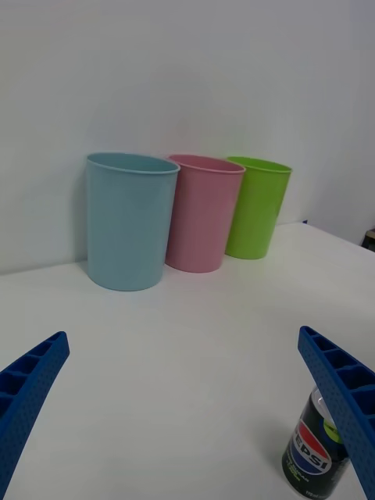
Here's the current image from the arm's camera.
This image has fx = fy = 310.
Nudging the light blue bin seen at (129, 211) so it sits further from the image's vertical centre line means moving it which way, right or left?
left

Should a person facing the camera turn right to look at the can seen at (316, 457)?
no

